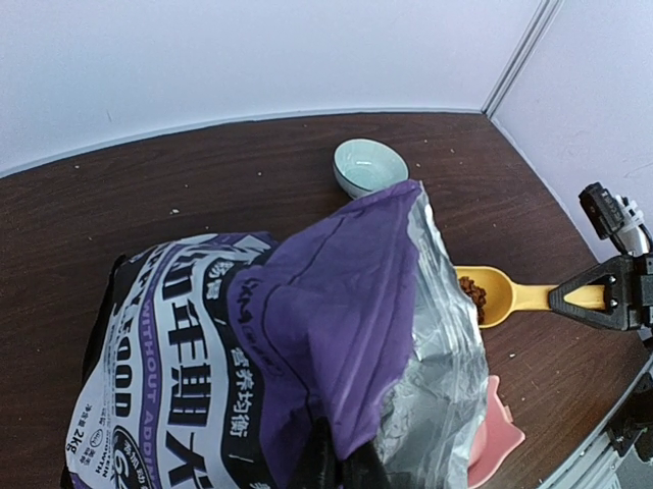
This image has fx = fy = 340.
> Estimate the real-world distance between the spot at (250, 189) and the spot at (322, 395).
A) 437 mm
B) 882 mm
A
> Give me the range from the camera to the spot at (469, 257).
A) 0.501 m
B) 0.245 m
A
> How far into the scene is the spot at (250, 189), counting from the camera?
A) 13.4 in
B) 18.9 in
B
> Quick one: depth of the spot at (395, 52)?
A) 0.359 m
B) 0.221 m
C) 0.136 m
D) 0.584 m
D
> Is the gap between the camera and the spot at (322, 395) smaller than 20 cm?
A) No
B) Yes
B
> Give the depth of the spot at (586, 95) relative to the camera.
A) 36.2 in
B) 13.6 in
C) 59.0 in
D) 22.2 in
D
